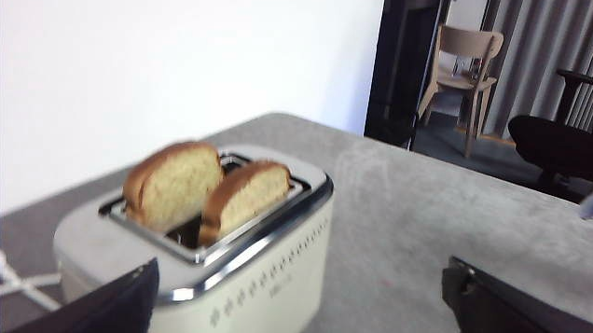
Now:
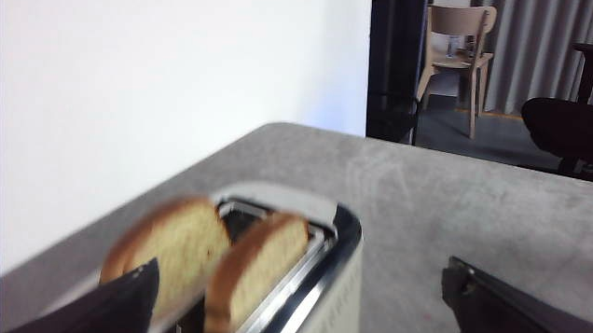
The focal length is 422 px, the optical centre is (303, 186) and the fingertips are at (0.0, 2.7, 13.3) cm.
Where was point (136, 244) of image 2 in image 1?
[153, 167]
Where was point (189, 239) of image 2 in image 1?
[194, 172]
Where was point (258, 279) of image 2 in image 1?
[245, 204]
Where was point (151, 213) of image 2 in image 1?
[167, 146]
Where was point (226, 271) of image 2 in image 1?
[220, 192]
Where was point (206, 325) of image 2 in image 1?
[201, 230]
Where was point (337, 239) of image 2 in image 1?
[312, 191]
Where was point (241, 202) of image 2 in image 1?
[238, 158]
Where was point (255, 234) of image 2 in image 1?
[246, 170]
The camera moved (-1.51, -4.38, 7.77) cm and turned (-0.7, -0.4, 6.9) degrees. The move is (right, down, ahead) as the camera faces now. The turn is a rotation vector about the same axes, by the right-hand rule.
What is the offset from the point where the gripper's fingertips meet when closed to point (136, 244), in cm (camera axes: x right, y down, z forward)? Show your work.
Same point in image 1: (153, 167)
Lens distortion: small
With the camera's turn undone = (153, 167) rotated by (0.7, 0.4, -6.9) degrees = (155, 180)
Shift in y = 180 - 244 = -64 px
Pixels from centre = 180 - 186 = -6 px
Depth = (focal length * move down - pixels from centre * move ahead) / shift = (422 * (-4.38) - (-6) * 7.77) / (-64) = (-1848.36 - (-46.62)) / (-64) = -1801.74 / (-64) = 28.2 cm
Right of the camera = (x - centre x) * depth / focal length = (136 - 303) * 28.2 / 422 = -11.2 cm
Down from the camera = (y - centre y) * depth / focal length = (244 - 186) * 28.2 / 422 = 3.9 cm
From the fingertips = (right, down, depth) - fingertips = (-11.2, 3.9, 28.2) - (0.0, 2.7, 13.3) = (-11.2, 1.2, 14.9) cm
Would the fingertips close on that exact spot? no
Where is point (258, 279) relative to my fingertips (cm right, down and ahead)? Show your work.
Same point in image 1: (245, 204)
Lens distortion: small
With the camera's turn undone = (245, 204) rotated by (0.7, 0.4, -6.9) degrees = (250, 205)
Shift in y = 205 - 279 = -74 px
Pixels from centre = 205 - 186 = 19 px
Depth = (focal length * move down - pixels from centre * move ahead) / shift = (422 * (-4.38) - 19 * 7.77) / (-74) = (-1848.36 - 147.63) / (-74) = -1995.99 / (-74) = 27.0 cm
Right of the camera = (x - centre x) * depth / focal length = (258 - 303) * 27.0 / 422 = -2.9 cm
Down from the camera = (y - centre y) * depth / focal length = (279 - 186) * 27.0 / 422 = 6.0 cm
From the fingertips = (right, down, depth) - fingertips = (-2.9, 6.0, 27.0) - (0.0, 2.7, 13.3) = (-2.9, 3.3, 13.7) cm
Would the fingertips close on that exact spot? no
